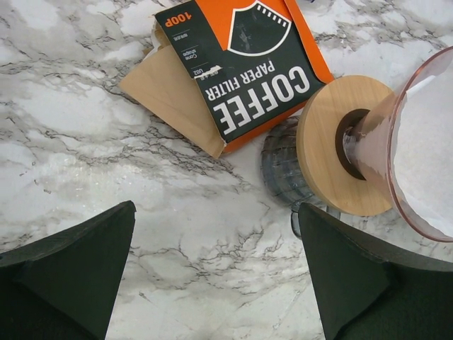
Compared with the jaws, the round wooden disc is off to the right.
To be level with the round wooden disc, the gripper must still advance 5.0 cm.
